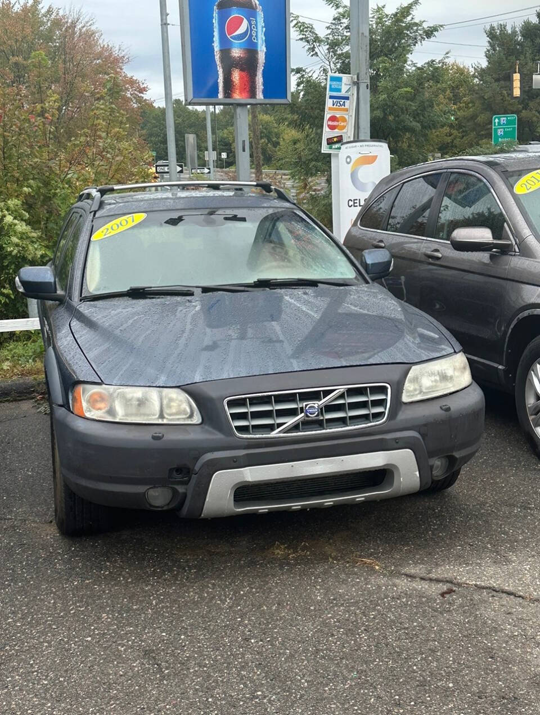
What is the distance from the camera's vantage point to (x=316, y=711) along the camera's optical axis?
265 centimetres

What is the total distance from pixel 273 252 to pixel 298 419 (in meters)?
1.66

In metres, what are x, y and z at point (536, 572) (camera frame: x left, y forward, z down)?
(-1.09, 3.54, 0.88)

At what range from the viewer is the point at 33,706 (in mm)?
2730

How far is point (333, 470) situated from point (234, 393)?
0.50 meters

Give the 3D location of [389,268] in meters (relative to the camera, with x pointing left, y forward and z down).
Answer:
(-0.71, 5.12, -0.53)

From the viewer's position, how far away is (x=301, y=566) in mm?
3639

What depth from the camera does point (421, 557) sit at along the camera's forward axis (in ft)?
12.1

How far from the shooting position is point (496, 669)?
9.34ft

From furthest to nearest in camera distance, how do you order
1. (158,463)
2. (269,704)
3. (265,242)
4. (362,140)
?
(362,140)
(265,242)
(158,463)
(269,704)

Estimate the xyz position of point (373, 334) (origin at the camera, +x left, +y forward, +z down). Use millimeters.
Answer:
(-461, 3842, -100)

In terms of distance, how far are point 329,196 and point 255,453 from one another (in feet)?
65.6

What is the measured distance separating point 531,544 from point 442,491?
727 millimetres

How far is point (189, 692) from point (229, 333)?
1568 millimetres

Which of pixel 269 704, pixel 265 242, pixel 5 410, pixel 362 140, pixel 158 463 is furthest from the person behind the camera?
pixel 362 140

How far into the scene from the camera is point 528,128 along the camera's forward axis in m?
60.3

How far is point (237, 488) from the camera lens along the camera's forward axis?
341 centimetres

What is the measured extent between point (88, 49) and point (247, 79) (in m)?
30.2

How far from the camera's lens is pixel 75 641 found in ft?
10.2

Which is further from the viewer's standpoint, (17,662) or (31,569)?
(31,569)

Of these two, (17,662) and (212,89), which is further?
(212,89)

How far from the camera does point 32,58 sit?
31.7ft

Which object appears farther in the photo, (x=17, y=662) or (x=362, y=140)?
(x=362, y=140)
